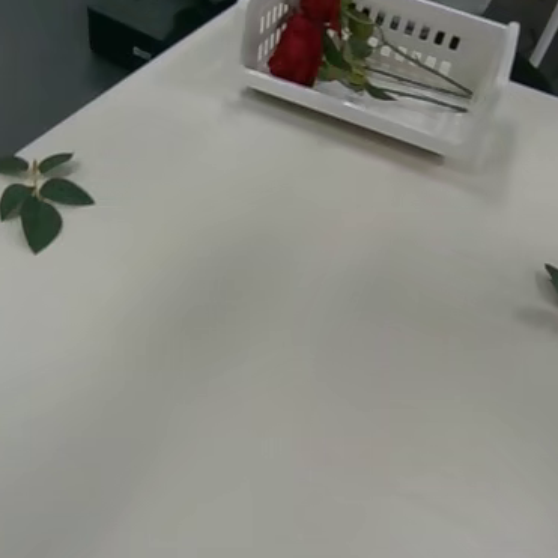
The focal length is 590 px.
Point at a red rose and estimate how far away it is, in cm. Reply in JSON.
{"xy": [300, 48], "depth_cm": 80.5}
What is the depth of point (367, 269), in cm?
63.9
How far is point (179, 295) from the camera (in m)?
0.568
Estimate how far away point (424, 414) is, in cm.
52.3
